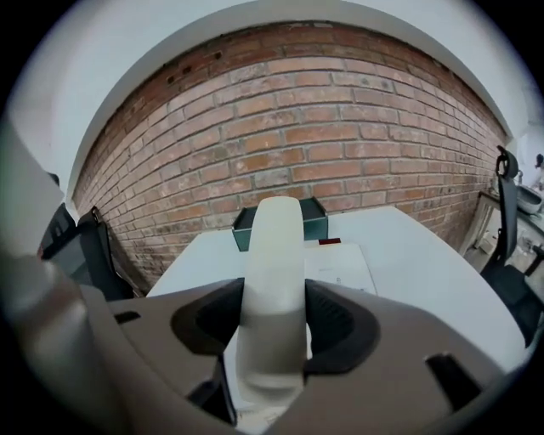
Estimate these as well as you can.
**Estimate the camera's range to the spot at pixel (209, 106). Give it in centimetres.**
30.0 centimetres

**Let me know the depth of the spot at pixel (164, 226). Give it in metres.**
0.507 metres

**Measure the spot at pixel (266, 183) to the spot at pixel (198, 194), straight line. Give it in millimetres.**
257 millimetres

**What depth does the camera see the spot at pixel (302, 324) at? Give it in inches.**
2.9 inches

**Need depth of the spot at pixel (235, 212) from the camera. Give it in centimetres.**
45.2 centimetres

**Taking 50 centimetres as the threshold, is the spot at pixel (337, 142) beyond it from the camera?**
no

